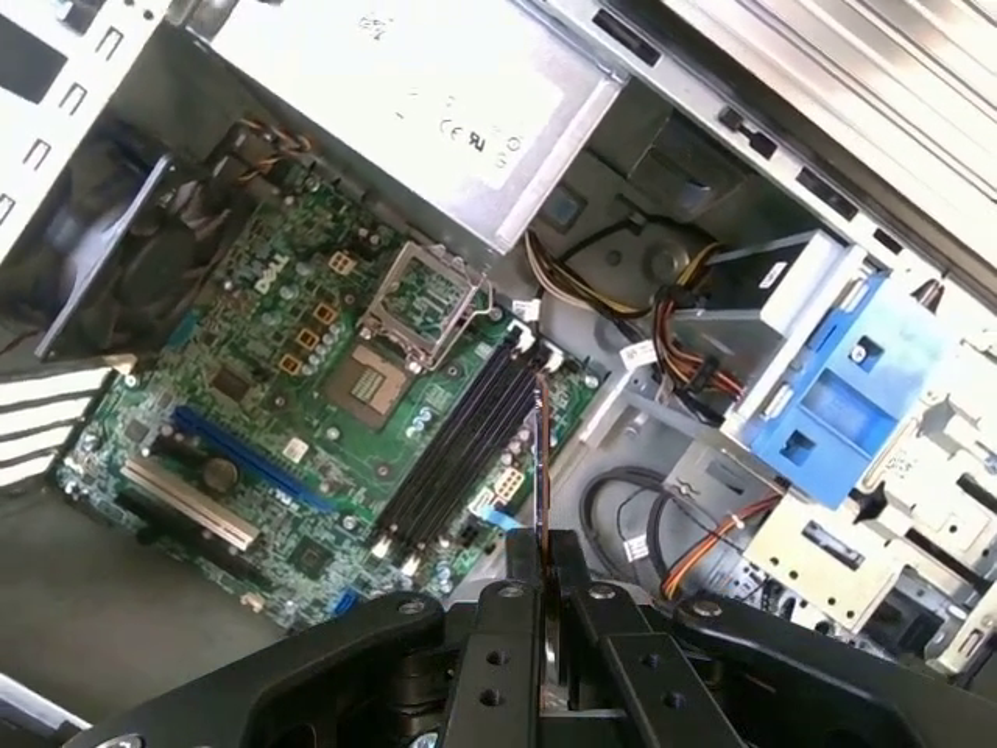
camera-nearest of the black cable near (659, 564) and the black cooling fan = black cooling fan
